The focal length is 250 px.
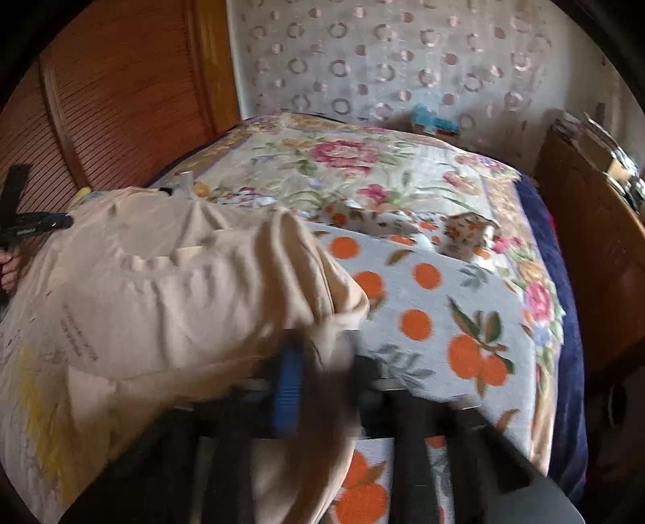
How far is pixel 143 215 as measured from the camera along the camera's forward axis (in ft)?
0.625

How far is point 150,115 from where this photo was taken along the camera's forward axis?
65.6cm

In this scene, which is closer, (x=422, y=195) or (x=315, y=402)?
(x=315, y=402)

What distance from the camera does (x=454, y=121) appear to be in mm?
1282

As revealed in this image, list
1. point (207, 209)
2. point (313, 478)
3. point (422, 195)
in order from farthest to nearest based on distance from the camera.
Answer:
point (422, 195) > point (207, 209) > point (313, 478)

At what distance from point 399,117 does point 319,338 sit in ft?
6.004

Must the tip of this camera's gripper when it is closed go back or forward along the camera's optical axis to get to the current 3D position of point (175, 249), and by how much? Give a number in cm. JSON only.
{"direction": "forward", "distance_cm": 3.0}

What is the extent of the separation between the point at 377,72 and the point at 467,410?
1.862 meters

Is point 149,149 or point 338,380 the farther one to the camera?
point 149,149

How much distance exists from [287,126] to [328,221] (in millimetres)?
745

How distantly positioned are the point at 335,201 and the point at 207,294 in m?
0.475

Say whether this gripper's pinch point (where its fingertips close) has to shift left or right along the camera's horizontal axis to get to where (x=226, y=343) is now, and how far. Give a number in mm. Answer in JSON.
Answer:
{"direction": "left", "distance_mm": 50}

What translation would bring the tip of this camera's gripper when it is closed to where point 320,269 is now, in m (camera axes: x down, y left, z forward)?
(-0.040, 0.002, 0.008)

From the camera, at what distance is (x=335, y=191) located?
2.140 ft

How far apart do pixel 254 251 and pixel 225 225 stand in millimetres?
42

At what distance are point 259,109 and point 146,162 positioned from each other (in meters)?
1.348

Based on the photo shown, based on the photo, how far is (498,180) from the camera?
0.739 meters

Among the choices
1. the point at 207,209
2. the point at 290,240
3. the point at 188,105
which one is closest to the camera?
the point at 290,240

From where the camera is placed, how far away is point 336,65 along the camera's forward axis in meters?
1.266

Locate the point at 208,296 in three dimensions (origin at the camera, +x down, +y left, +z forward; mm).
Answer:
(12, 66, 134)

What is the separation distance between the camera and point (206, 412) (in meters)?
0.061

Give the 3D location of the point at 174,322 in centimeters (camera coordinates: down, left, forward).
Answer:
(2.7, 8.4, 12.3)

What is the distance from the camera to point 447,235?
517mm

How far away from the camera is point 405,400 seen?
6.8 centimetres

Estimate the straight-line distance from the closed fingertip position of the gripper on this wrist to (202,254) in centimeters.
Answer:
9.8

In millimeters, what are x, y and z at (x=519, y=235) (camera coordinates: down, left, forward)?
(-116, -572, 550)

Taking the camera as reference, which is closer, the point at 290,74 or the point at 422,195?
the point at 422,195
